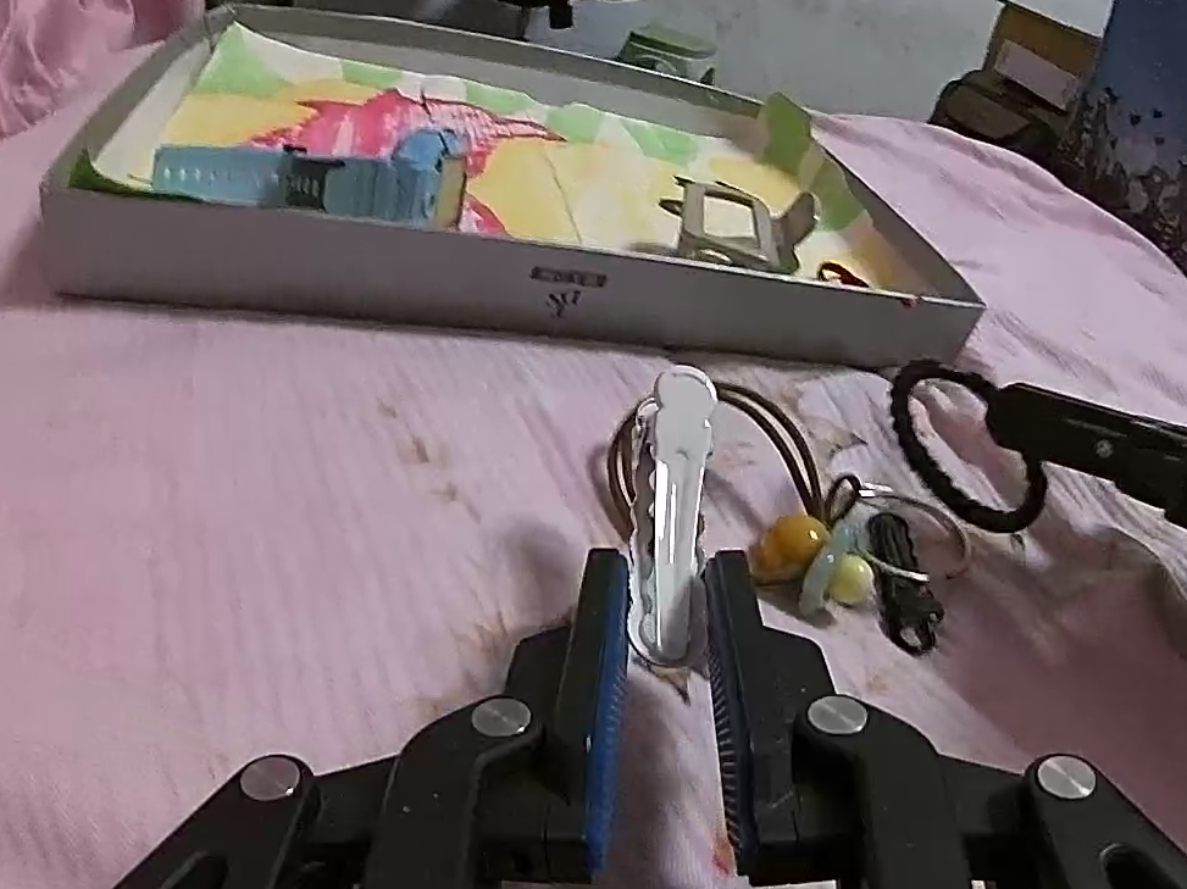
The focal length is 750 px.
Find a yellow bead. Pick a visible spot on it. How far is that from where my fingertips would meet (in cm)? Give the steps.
Where the fingertips would meet: pixel (663, 578), depth: about 13.1 cm
Yellow bead: pixel (787, 548), depth: about 17.5 cm
Ahead = object depth - fingertip depth = 17.5 - 13.1 = 4.4 cm
Right of the fingertips: about 3.0 cm
Down from the fingertips: about 0.5 cm
Total distance = sqrt(ahead^2 + right^2 + down^2) = sqrt(4.4^2 + 3.0^2 + 0.5^2) = 5.3 cm
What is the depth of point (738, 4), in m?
2.149
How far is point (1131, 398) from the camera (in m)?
0.345
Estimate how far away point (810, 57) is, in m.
2.331
